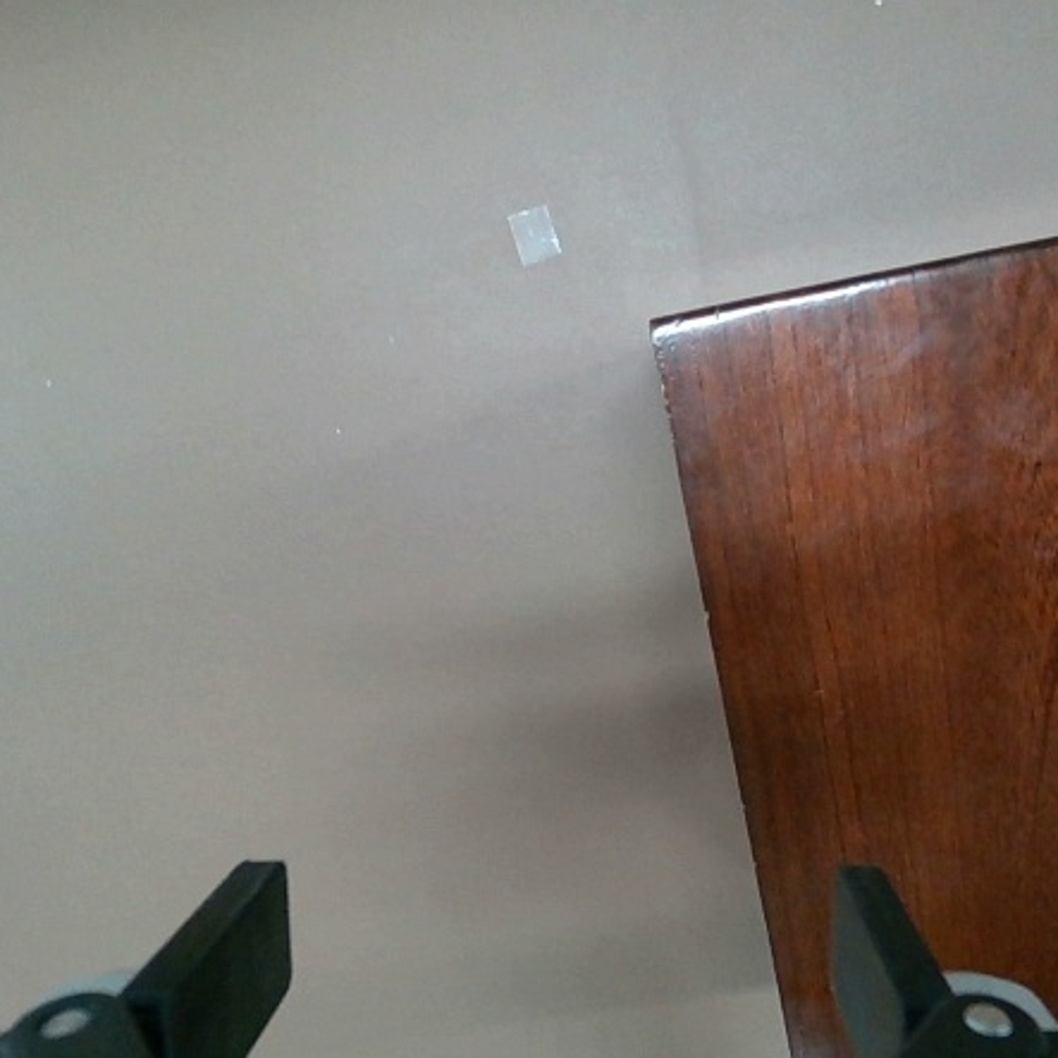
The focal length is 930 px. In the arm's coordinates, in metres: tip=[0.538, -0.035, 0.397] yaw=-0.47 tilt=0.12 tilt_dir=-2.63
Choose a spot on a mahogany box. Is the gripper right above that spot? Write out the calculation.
Mahogany box: pixel (1044, 646)
Spot straight below the gripper: (648, 514)
Error right in the image ≈ 0.158 m
Error up in the image ≈ -0.017 m
Image right, in the arm's axes = (cos(yaw), sin(yaw)) = (cos(-0.47), sin(-0.47)) = (0.892, -0.453)
Image up, in the arm's axes = (-sin(yaw), cos(yaw)) = (0.453, 0.892)
Move = error right × image right + error up × image up = 0.158 × (0.892, -0.453) + (-0.017) × (0.453, 0.892) = (0.133, -0.087) m
New position = tip + move = (0.538, -0.035) + (0.133, -0.087) = (0.671, -0.122) m
Length of the move = √(0.133² + (-0.087)²) = 0.159 m
Lined up (within 0.02 m)? 0.159 ≥ 0.02, so no
